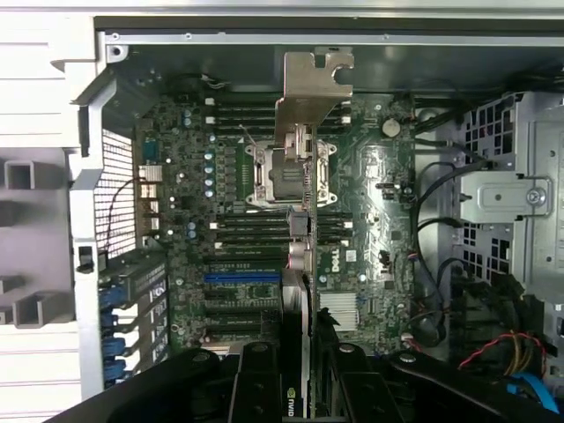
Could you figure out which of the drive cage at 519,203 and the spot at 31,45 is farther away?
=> The more distant is the spot at 31,45.
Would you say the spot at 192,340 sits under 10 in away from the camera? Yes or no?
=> no
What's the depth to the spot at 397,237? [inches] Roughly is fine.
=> That's 16 in.
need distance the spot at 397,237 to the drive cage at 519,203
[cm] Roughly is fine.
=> Somewhere around 12 cm.
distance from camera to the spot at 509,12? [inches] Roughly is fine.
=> I'd say 10 in.
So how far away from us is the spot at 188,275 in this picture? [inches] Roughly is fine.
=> The spot at 188,275 sits about 16 in away.
